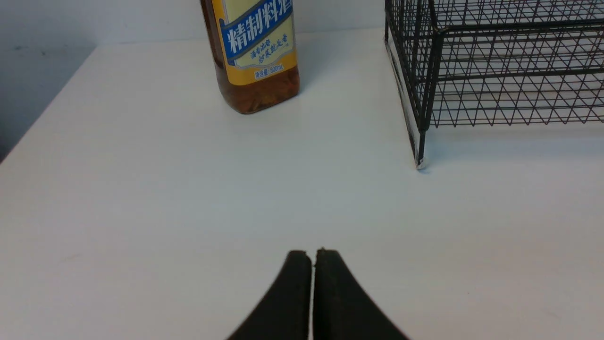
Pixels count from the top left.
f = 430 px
Where along the depth axis is the surface at 405,312, counting from the camera? No need to be exact. Answer: 26cm
Which lies at the greater depth: the surface at 357,274 or the amber bottle at 255,52? Answer: the amber bottle at 255,52
Let me check the distance from the amber bottle at 255,52 to the surface at 482,183. No need to be exact. Answer: 23cm
Find which of the surface at 482,183 and the surface at 557,250 lies farther from the camera. Answer: the surface at 482,183
Which is at less depth: the surface at 140,314 or the surface at 339,144? Answer: the surface at 140,314
If I drew a straight line from the surface at 405,312 to the surface at 339,144, how long would it be? No need to be exact. Answer: 17cm
Say the depth of the surface at 104,203. No need to be exact. Answer: 34cm
